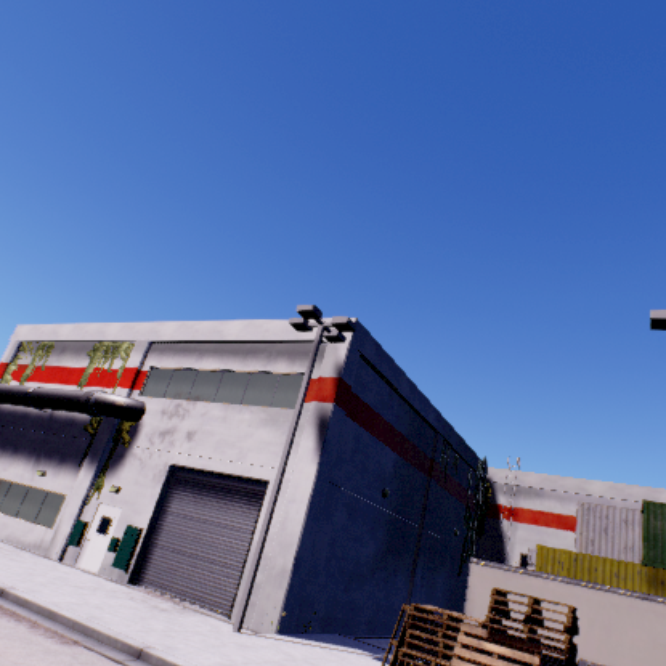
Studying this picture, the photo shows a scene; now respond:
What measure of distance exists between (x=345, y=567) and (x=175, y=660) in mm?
10572

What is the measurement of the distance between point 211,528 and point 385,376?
9094 mm

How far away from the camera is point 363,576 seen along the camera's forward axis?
20505 mm

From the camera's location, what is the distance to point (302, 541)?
16.5 metres

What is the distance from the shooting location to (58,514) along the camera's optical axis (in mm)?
22795

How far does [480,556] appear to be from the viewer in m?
33.8

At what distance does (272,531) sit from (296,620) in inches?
114

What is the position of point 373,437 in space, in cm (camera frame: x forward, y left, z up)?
(2131, -172, -448)

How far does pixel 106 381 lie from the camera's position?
25.5 meters

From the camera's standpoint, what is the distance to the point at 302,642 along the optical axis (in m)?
15.0

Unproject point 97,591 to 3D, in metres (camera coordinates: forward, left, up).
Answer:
(15.47, 7.06, -7.84)

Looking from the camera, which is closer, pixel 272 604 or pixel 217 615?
pixel 272 604

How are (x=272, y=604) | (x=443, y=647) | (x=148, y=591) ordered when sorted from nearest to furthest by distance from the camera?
1. (x=443, y=647)
2. (x=272, y=604)
3. (x=148, y=591)

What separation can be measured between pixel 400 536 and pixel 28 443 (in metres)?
18.9

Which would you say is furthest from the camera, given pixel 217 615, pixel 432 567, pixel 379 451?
pixel 432 567

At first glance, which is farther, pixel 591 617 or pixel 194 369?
pixel 194 369

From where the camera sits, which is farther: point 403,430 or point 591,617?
point 403,430

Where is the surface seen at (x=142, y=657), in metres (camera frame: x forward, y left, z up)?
(10.00, 3.73, -6.41)

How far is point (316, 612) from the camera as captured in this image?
17.6 meters

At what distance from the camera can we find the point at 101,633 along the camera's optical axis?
35.2 ft

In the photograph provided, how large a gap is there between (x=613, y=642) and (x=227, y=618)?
42.7 feet

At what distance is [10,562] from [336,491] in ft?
36.0

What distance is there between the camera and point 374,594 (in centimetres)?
2135
